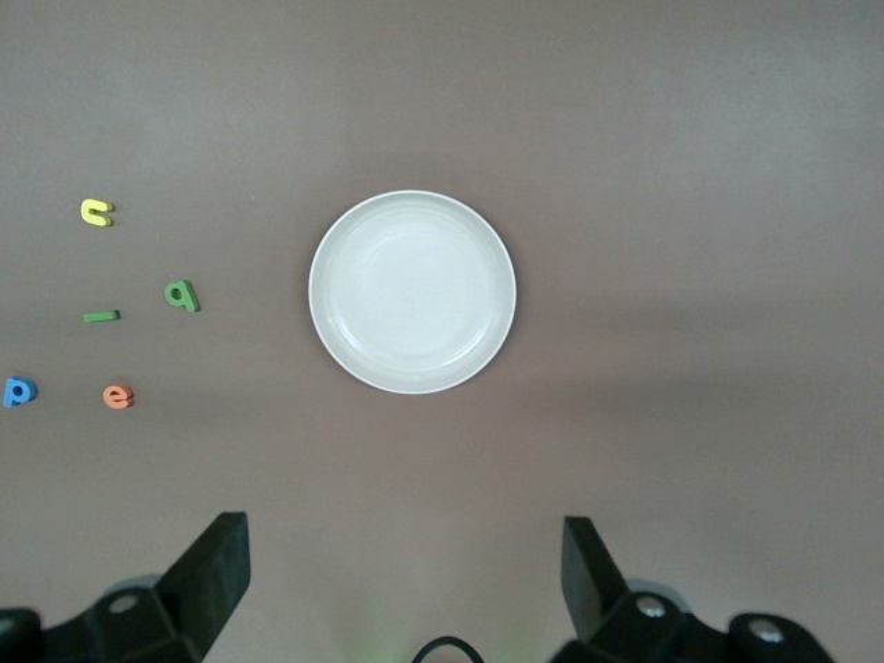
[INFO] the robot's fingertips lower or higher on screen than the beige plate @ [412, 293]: lower
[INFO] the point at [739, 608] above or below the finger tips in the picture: below
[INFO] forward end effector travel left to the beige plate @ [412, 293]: 0.379m
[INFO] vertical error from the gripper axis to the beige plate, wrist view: up: 0.056m
